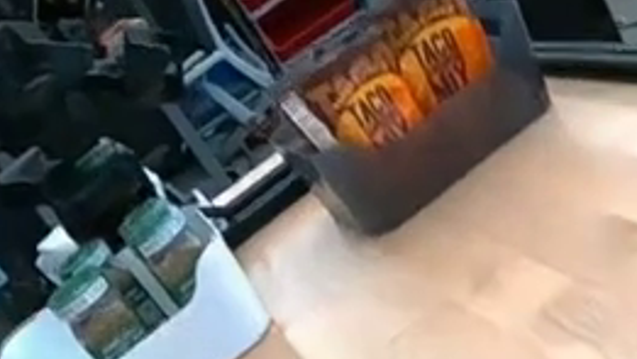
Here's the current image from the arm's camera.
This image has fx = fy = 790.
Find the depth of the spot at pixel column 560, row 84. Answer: 65.2cm from the camera.
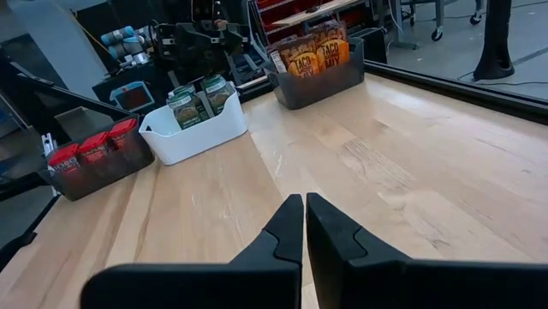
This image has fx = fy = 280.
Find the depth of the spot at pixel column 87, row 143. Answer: 52.8cm from the camera.
